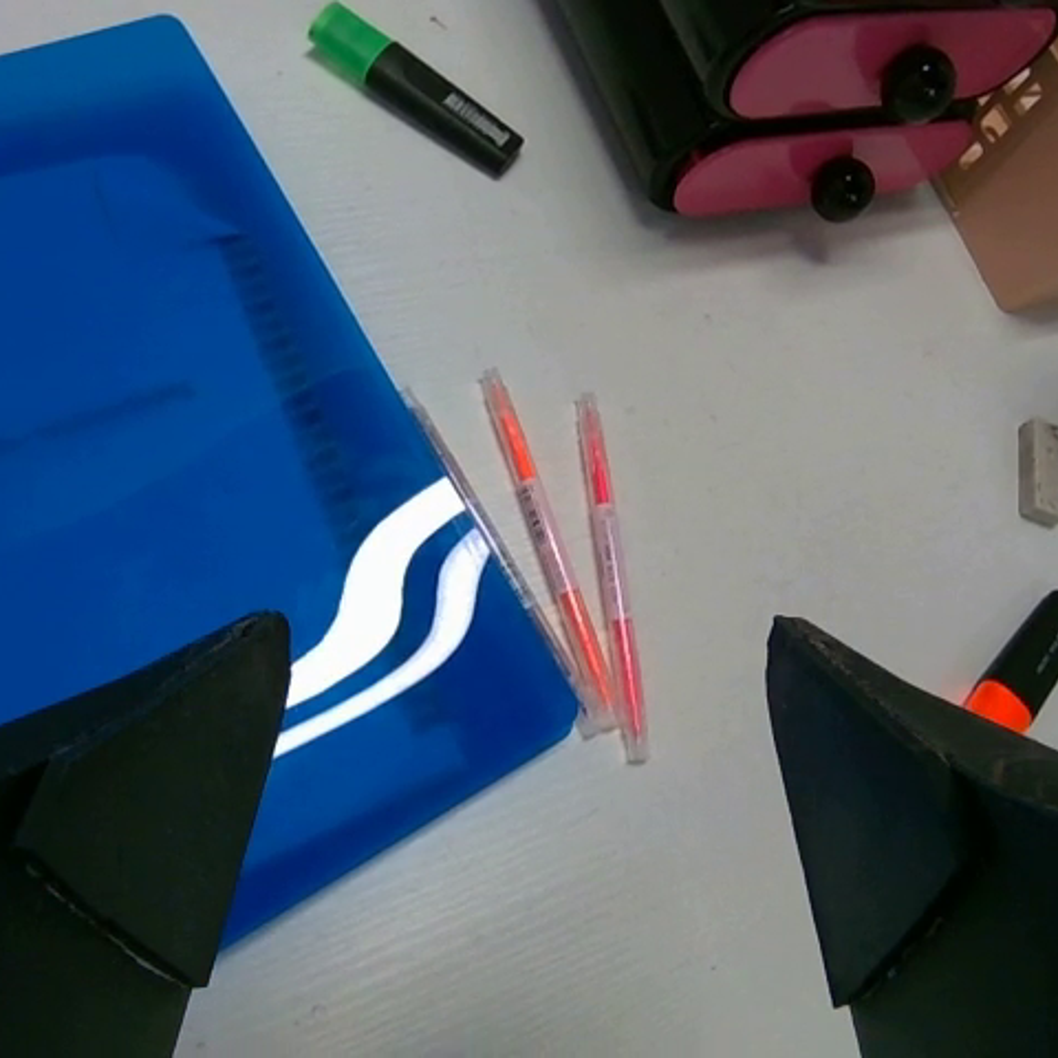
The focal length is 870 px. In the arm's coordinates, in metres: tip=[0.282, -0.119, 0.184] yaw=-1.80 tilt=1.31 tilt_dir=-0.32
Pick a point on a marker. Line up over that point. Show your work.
Marker: at (1019, 682)
Spot straight below the gripper: (388, 767)
Offset right in the image ≈ 0.271 m
Offset up in the image ≈ 0.049 m
Image right, in the arm's axes = (cos(yaw), sin(yaw)) = (cos(-1.80), sin(-1.80)) = (-0.227, -0.974)
Image up, in the arm's axes = (-sin(yaw), cos(yaw)) = (0.974, -0.227)
Move = offset right × image right + offset up × image up = 0.271 × (-0.227, -0.974) + 0.049 × (0.974, -0.227) = (-0.014, -0.275) m
New position = tip + move = (0.282, -0.119) + (-0.014, -0.275) = (0.268, -0.394) m
Distance to move = √((-0.014)² + (-0.275)²) = 0.275 m
Lined up before moving (within 0.02 m)? 0.275 ≥ 0.02, so no
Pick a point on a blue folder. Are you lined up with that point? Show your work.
Blue folder: at (142, 435)
Spot straight below the gripper: (388, 767)
Offset right in the image ≈ -0.095 m
Offset up in the image ≈ 0.104 m
Image right, in the arm's axes = (cos(yaw), sin(yaw)) = (cos(-1.80), sin(-1.80)) = (-0.227, -0.974)
Image up, in the arm's axes = (-sin(yaw), cos(yaw)) = (0.974, -0.227)
Move = offset right × image right + offset up × image up = -0.095 × (-0.227, -0.974) + 0.104 × (0.974, -0.227) = (0.123, 0.069) m
New position = tip + move = (0.282, -0.119) + (0.123, 0.069) = (0.405, -0.050) m
Distance to move = √(0.123² + 0.069²) = 0.141 m
Lined up (within 0.02 m)? 0.141 ≥ 0.02, so no
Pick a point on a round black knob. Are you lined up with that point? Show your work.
Round black knob: at (920, 78)
Spot straight below the gripper: (388, 767)
Offset right in the image ≈ 0.184 m
Offset up in the image ≈ 0.277 m
Image right, in the arm's axes = (cos(yaw), sin(yaw)) = (cos(-1.80), sin(-1.80)) = (-0.227, -0.974)
Image up, in the arm's axes = (-sin(yaw), cos(yaw)) = (0.974, -0.227)
Move = offset right × image right + offset up × image up = 0.184 × (-0.227, -0.974) + 0.277 × (0.974, -0.227) = (0.228, -0.242) m
New position = tip + move = (0.282, -0.119) + (0.228, -0.242) = (0.510, -0.361) m
Distance to move = √(0.228² + (-0.242)²) = 0.332 m
Lined up (within 0.02 m)? 0.332 ≥ 0.02, so no
